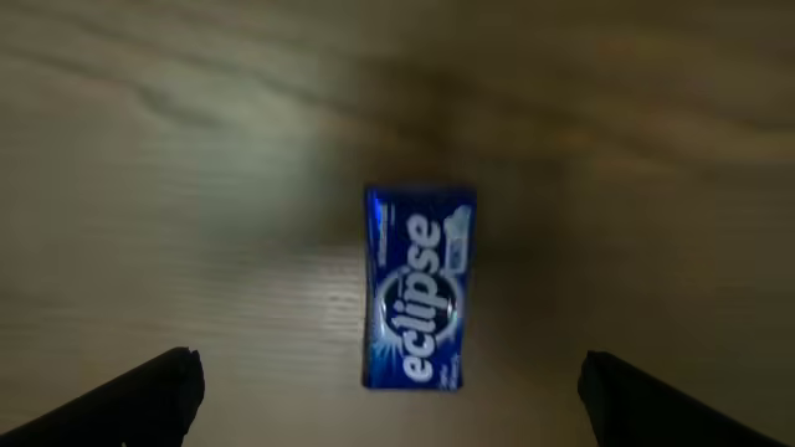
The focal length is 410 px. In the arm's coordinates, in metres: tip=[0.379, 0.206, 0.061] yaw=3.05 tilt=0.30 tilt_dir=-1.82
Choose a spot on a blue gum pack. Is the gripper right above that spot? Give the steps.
Blue gum pack: at (417, 288)
Spot straight below the gripper: (391, 287)
Gap right in the picture ≈ 0.009 m
Gap up in the picture ≈ 0.000 m
Picture right, in the arm's axes = (cos(yaw), sin(yaw)) = (cos(3.05), sin(3.05)) = (-0.996, 0.091)
Picture up, in the arm's axes = (-sin(yaw), cos(yaw)) = (-0.091, -0.996)
Move = gap right * picture right + gap up * picture up = 0.009 * (-0.996, 0.091) + 0.000 * (-0.091, -0.996) = (-0.009, 0.001) m
Target = tip + move = (0.379, 0.206) + (-0.009, 0.001) = (0.370, 0.207) m
Length of the move = sqrt((-0.009)^2 + 0.001^2) = 0.009 m
Lined up (within 0.02 m)? 0.009 < 0.02, so yes
